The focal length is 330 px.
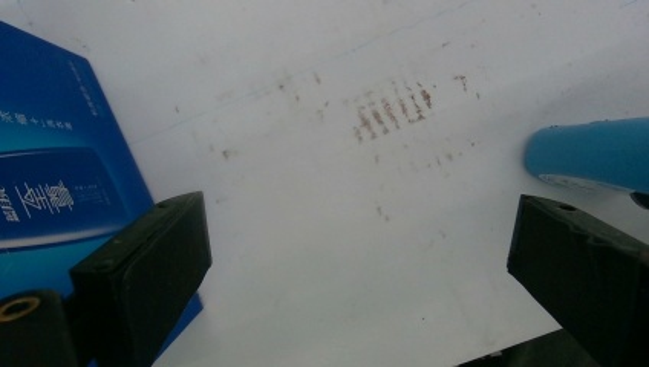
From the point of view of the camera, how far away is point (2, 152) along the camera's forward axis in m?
0.177

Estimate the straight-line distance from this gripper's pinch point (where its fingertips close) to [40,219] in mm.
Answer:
182

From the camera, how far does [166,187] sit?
0.975 feet

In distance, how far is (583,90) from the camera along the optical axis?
0.281m

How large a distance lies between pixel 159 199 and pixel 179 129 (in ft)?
0.217

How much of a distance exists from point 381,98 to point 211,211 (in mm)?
180

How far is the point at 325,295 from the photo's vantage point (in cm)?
30.2

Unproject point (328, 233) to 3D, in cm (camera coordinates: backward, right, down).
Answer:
(-29.7, 0.3, 4.4)

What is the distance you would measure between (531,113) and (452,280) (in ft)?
0.529

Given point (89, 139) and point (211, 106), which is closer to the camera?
point (89, 139)

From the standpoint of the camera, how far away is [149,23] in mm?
286

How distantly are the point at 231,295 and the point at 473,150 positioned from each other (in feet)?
0.828

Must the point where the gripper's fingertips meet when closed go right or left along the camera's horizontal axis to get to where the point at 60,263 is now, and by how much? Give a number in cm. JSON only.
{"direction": "left", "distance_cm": 15.9}

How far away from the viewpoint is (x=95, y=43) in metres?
0.289

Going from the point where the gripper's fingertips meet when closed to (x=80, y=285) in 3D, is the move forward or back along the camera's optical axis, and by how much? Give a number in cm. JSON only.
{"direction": "back", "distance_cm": 5.4}

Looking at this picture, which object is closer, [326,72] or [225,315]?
[326,72]

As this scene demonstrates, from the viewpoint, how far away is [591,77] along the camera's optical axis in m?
0.280

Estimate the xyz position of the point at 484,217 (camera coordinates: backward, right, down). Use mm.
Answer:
(-293, 141, 30)

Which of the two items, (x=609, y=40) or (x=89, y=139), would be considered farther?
(x=609, y=40)

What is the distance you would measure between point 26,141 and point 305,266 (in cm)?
21.5

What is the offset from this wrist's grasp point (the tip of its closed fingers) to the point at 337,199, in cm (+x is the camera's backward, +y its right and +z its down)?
(-18.1, 0.2, 0.6)

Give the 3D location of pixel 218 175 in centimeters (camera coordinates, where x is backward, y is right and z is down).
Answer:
(-29.5, -9.5, -0.8)

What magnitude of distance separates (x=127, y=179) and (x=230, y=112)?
0.331 ft

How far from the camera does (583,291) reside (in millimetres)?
71

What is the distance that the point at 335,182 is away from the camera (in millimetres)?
293
